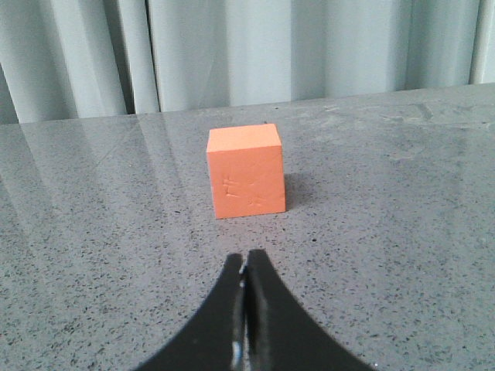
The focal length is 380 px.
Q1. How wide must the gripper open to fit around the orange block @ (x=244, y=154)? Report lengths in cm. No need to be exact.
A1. 6 centimeters

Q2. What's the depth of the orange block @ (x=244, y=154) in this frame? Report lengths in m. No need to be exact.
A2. 0.30 meters

